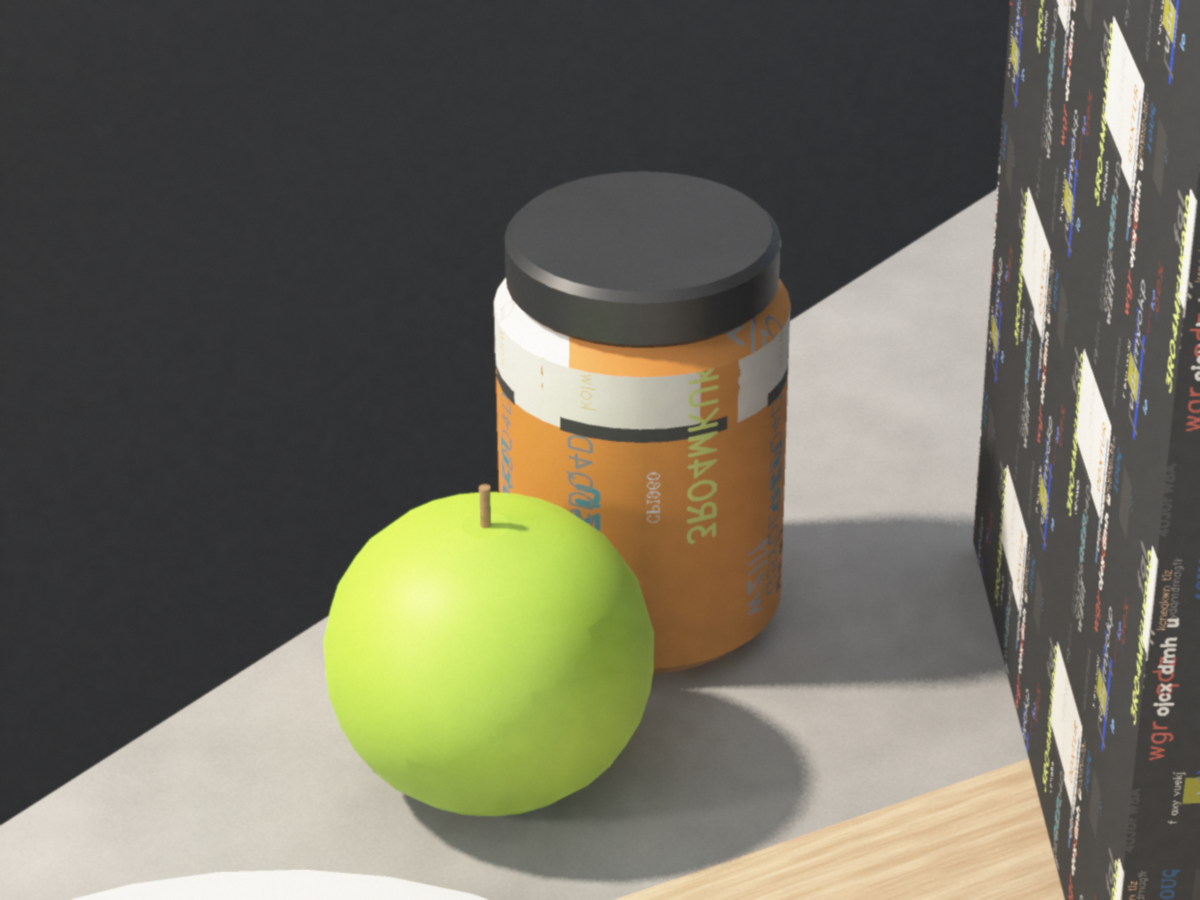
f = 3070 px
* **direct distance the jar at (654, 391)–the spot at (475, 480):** 52.3 cm
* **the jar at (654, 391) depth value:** 71.6 cm
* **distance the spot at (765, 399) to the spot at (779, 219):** 62.2 cm
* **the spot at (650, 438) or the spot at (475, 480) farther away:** the spot at (475, 480)
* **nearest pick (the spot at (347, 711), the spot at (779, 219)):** the spot at (347, 711)
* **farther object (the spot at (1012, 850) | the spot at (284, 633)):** the spot at (284, 633)
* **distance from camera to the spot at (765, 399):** 73.5 cm
